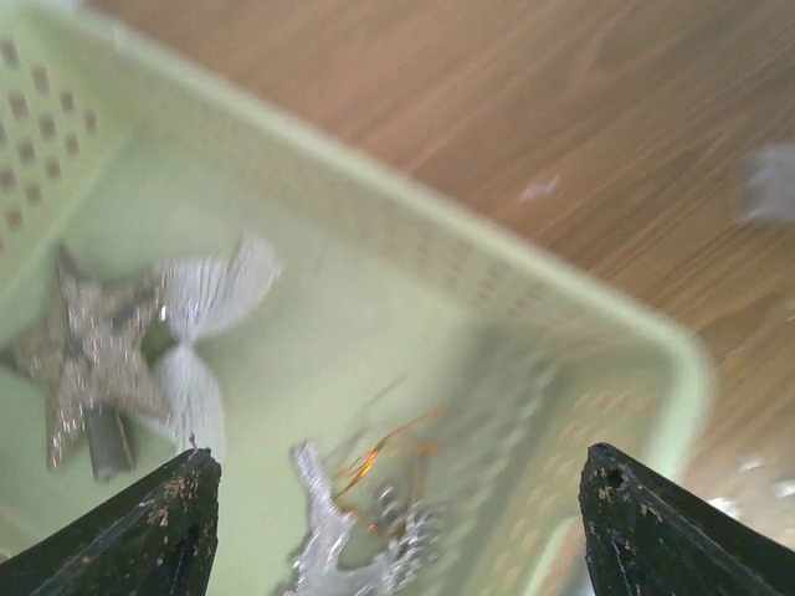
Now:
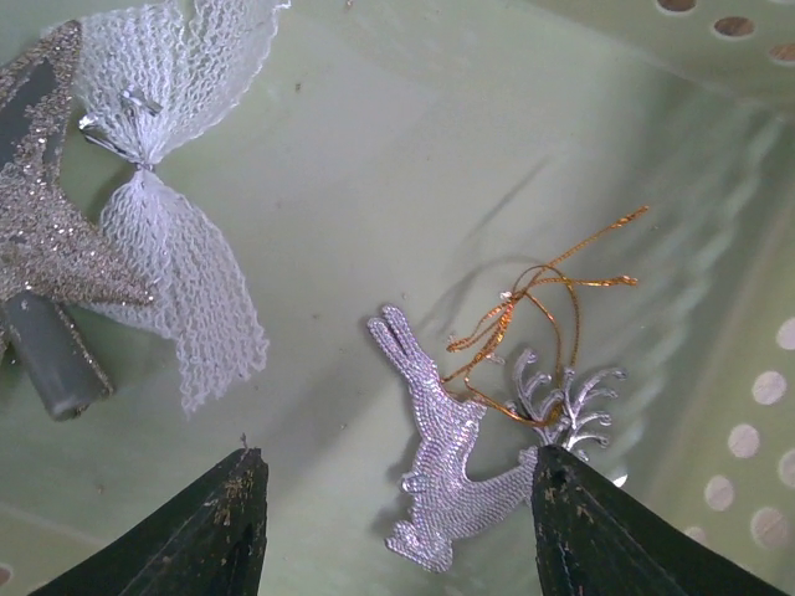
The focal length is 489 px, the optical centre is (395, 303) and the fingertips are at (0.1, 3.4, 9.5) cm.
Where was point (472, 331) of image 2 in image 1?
[352, 464]
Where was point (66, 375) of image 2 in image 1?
[110, 453]
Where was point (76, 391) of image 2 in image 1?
[112, 464]
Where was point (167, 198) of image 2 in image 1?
[194, 362]
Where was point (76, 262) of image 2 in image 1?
[135, 390]
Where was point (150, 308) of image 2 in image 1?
[168, 423]
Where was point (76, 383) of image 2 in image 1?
[114, 459]
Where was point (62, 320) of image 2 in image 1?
[117, 422]
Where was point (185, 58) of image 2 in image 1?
[222, 289]
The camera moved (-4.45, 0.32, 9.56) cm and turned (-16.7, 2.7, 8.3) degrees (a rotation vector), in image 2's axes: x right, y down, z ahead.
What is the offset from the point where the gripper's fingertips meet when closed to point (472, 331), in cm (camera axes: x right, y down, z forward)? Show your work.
Match in image 1: (352, 464)
Lens distortion: small
Without the rotation = (352, 464) rotated by (16.7, -2.7, -8.3) degrees = (344, 323)
Disparity in x = 344 − 472 = -128 px
Pixels from centre = 344 − 395 = -51 px
Depth = (focal length × move right − pixels from centre × move ahead) ÷ disparity = (489 × (-4.45) − (-51) × 9.56) ÷ (-128) = (-2176.05 − (-487.56)) ÷ (-128) = -1688.49 ÷ (-128) = 13.2 cm
Right of the camera = (x − centre x) × depth ÷ focal length = (472 − 395) × 13.2 ÷ 489 = 2.1 cm
Down from the camera = (y − centre y) × depth ÷ focal length = (331 − 303) × 13.2 ÷ 489 = 0.8 cm
From the fingertips = (right, down, depth) − fingertips = (2.1, 0.8, 13.2) − (0.1, 3.4, 9.5) = (2.0, -2.6, 3.7) cm
Between the fingers? no
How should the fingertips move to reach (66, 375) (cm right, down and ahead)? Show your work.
Match in image 1: (110, 453)
Lens distortion: small
Without the rotation = (110, 453) rotated by (16.7, -2.7, -8.3) degrees = (110, 348)
Disparity in x = 110 − 66 = 44 px
Pixels from centre = 110 − 395 = -285 px
Depth = (focal length × move right − pixels from centre × move ahead) ÷ disparity = (489 × (-4.45) − (-285) × 9.56) ÷ 44 = (-2176.05 − (-2724.6)) ÷ 44 = 548.55 ÷ 44 = 12.5 cm
Right of the camera = (x − centre x) × depth ÷ focal length = (66 − 395) × 12.5 ÷ 489 = -8.4 cm
Down from the camera = (y − centre y) × depth ÷ focal length = (375 − 303) × 12.5 ÷ 489 = 1.8 cm
From the fingertips = (right, down, depth) − fingertips = (-8.4, 1.8, 12.5) − (0.1, 3.4, 9.5) = (-8.5, -1.6, 3.0) cm
Between the fingers? no
